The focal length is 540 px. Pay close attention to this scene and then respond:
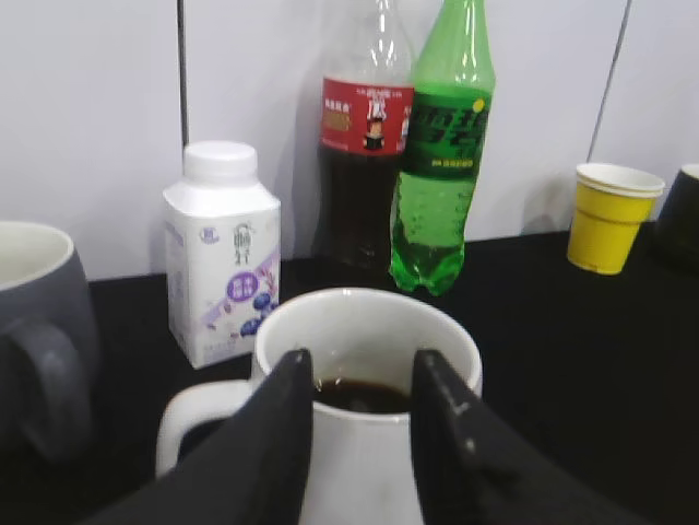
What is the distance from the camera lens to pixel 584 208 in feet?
1.550

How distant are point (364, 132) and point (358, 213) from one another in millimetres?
56

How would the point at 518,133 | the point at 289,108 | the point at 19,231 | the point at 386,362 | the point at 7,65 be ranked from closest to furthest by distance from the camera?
1. the point at 386,362
2. the point at 19,231
3. the point at 7,65
4. the point at 289,108
5. the point at 518,133

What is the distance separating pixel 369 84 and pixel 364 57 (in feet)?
0.066

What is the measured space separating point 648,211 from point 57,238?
44.4 cm

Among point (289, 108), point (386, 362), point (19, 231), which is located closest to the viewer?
point (386, 362)

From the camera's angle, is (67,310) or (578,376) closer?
(67,310)

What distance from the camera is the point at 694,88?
1.878 feet

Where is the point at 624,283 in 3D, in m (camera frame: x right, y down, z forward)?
(0.234, 0.034, 0.462)

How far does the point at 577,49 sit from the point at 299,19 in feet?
0.881

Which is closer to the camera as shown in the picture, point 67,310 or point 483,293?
point 67,310

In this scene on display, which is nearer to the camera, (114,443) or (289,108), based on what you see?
(114,443)

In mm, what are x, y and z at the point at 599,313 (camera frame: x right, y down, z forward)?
(188, 52, 407)

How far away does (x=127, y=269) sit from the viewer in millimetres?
393

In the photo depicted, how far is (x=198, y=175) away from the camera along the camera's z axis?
0.929 feet

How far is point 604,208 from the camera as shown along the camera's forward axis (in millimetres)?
460

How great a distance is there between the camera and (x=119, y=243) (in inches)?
15.12

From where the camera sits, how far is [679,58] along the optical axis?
54.8 cm

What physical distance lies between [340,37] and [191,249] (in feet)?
0.663

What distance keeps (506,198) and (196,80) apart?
30.8 centimetres

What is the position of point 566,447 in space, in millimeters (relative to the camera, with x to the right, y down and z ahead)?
(108, 101, 270)

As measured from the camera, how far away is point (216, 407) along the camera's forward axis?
0.567 ft

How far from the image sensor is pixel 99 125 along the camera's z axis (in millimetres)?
351
